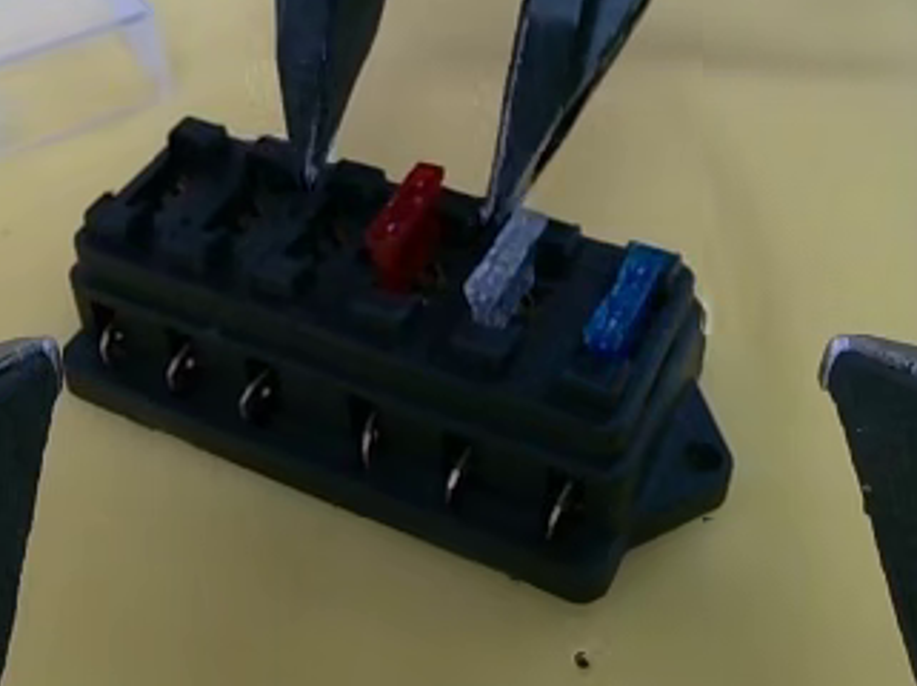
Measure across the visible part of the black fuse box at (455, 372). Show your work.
Actual span ≈ 9.9 cm
Edge pixels: (78, 244), (730, 467)
Span in pixels = √((730 − 78)² + (467 − 244)²) = 689 px
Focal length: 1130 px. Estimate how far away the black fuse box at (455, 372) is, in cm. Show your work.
Distance from the camera = focal length × actual span ÷ span in pixels = 1130 × 9.9 ÷ 689 = 16.2 cm
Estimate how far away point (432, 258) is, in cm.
16.2
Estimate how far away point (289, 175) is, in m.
0.17
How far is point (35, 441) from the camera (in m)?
0.09
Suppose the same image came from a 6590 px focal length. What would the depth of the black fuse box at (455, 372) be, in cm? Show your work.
Distance from the camera = focal length × actual span ÷ span in pixels = 6590 × 9.9 ÷ 689 = 94.7 cm
